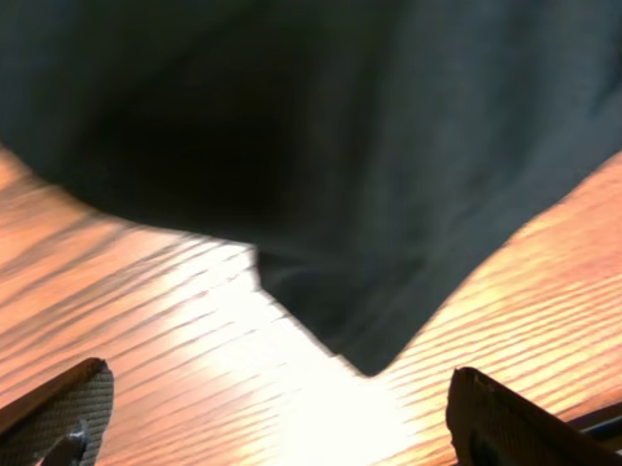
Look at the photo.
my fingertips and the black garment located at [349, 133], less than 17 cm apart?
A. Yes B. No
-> A. Yes
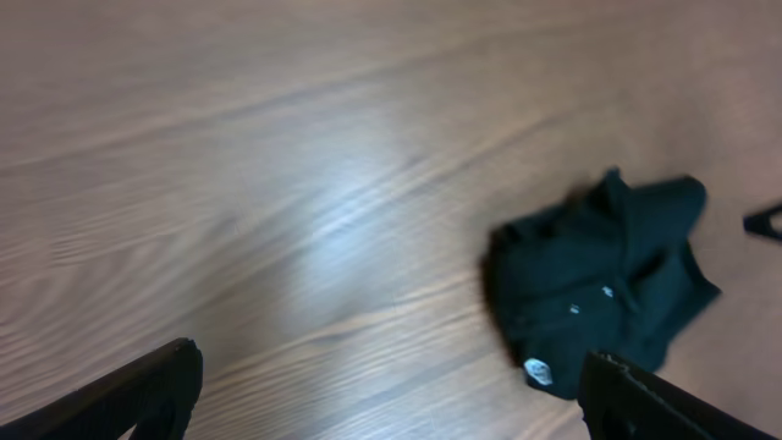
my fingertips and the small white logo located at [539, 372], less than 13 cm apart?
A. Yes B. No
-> B. No
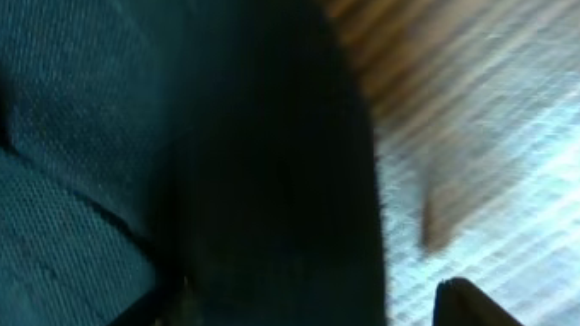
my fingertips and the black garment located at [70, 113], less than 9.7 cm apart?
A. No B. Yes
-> B. Yes
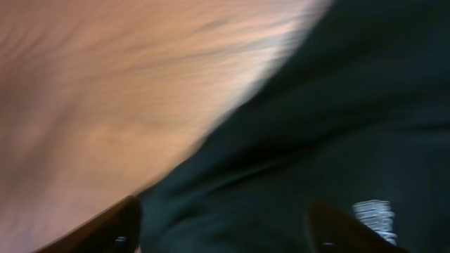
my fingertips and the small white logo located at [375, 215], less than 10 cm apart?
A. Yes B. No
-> B. No
